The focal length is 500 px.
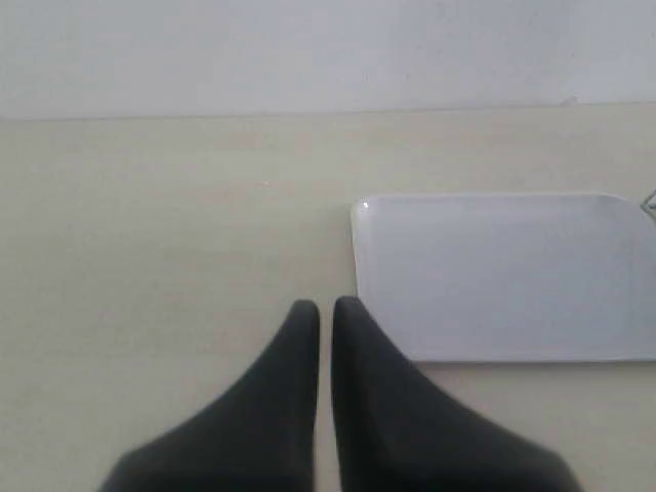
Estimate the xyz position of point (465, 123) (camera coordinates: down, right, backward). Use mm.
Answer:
(-128, 179, -648)

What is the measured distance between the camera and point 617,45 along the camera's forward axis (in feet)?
2.114

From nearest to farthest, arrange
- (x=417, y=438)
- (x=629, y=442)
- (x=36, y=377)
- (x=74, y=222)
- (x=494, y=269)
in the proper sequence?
1. (x=417, y=438)
2. (x=629, y=442)
3. (x=36, y=377)
4. (x=494, y=269)
5. (x=74, y=222)

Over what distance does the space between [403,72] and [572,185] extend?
0.256 m

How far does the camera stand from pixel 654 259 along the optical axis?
1.338 feet

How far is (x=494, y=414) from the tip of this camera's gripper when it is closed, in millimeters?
223

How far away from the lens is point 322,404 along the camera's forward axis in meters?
0.319

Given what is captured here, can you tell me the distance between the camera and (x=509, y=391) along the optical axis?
12.43 inches

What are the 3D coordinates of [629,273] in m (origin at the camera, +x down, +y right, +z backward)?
(0.039, 0.236, -0.397)

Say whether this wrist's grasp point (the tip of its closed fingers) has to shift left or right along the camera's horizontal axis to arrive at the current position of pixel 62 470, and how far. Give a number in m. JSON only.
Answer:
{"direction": "left", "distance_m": 0.147}

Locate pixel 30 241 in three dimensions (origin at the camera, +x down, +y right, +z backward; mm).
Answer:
(16, -264, -455)

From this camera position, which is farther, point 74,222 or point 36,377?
point 74,222

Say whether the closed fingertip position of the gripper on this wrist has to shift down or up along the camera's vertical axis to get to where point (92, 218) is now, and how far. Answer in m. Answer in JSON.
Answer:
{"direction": "up", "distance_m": 0.036}

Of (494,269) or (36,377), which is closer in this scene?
(36,377)

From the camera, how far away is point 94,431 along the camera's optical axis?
0.984ft

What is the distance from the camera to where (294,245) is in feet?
1.453

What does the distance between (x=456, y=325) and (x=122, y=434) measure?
225 mm

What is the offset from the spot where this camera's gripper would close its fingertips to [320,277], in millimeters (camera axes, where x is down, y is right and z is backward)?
(12, -6, -288)

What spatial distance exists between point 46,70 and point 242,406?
26.72 inches

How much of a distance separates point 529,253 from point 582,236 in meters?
0.057

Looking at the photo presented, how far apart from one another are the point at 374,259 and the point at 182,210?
19.9cm

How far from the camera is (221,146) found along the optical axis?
609mm

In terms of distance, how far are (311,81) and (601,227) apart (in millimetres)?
381

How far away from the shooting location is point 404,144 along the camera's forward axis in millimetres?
604

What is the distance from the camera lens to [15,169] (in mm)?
564

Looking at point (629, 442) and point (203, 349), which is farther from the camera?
point (203, 349)

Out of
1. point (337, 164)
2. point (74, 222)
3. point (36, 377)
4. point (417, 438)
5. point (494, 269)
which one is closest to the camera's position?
point (417, 438)
